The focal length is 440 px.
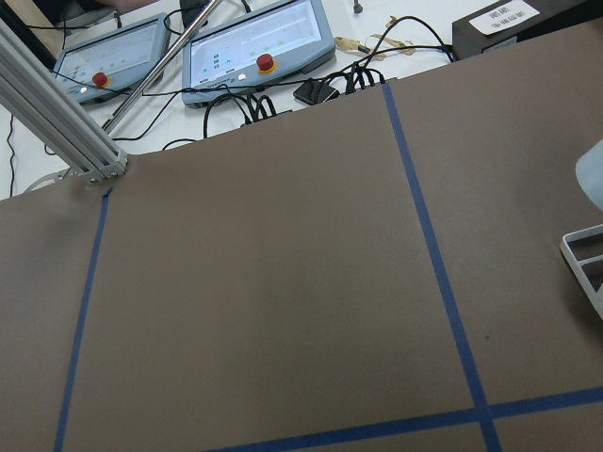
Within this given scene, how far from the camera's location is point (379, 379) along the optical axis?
370 millimetres

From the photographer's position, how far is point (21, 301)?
21.39 inches

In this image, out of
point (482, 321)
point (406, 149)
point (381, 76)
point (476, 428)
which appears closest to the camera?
point (476, 428)

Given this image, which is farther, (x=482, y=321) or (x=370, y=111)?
(x=370, y=111)

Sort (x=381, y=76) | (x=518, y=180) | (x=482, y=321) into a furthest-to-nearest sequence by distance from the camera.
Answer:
1. (x=381, y=76)
2. (x=518, y=180)
3. (x=482, y=321)

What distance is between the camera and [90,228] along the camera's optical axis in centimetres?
57.7

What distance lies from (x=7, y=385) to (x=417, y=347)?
0.45 meters

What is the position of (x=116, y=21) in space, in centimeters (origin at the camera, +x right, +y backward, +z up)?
(-47.5, -110.8, 51.9)

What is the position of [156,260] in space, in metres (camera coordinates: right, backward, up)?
(-0.172, -0.514, -0.042)

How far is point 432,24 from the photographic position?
752 millimetres

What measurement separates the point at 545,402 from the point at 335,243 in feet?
0.74

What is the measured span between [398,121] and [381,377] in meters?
0.29

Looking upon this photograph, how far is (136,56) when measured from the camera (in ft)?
3.09

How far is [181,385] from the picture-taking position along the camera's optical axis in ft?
1.38

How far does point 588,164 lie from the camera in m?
0.30

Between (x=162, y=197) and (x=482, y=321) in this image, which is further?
(x=162, y=197)

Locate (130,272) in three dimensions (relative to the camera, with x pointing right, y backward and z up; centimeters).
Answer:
(-20.4, -51.6, -5.7)

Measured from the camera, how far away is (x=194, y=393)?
16.22 inches

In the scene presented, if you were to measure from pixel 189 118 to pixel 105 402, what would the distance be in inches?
21.12

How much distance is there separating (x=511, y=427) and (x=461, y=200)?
20.9 centimetres

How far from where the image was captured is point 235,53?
0.84 metres

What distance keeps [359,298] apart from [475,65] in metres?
0.33

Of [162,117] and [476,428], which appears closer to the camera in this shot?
[476,428]
